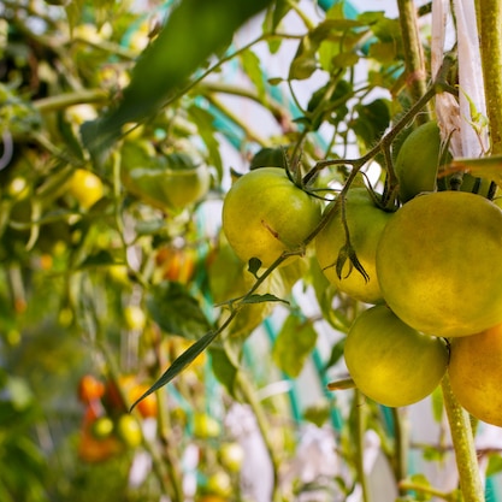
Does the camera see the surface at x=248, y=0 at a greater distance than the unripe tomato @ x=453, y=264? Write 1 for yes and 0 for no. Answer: 0
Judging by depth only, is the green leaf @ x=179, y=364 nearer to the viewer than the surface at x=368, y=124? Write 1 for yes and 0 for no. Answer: 1
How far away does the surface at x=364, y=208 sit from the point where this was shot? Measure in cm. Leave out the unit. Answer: 58.6
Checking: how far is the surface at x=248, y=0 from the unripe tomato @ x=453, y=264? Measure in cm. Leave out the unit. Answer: 18.1
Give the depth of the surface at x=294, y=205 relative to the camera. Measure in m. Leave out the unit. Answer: 0.598
